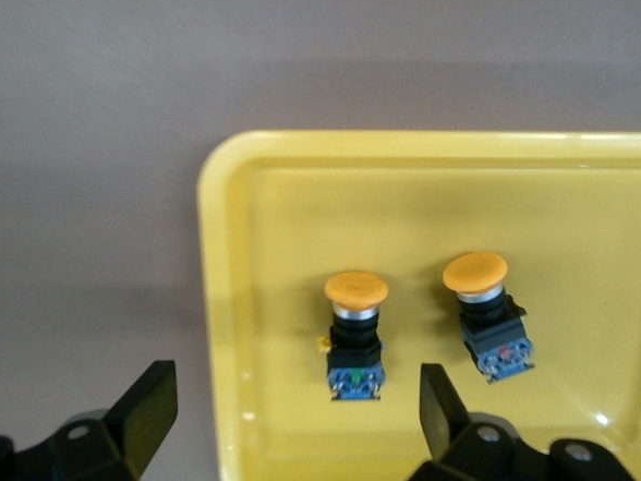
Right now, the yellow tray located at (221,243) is 10 centimetres from the gripper tips.
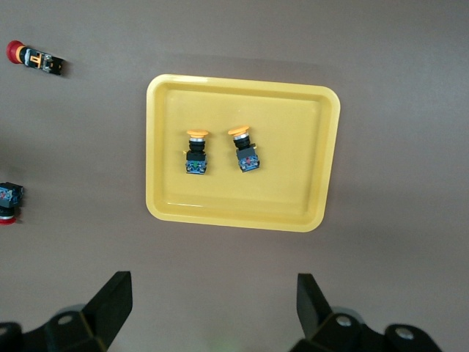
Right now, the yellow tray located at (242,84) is 38 centimetres from the gripper tips.
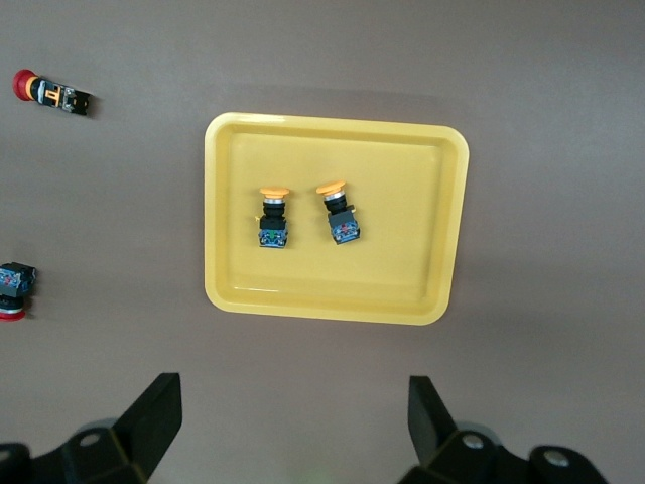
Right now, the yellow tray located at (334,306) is 38 centimetres from the gripper tips.
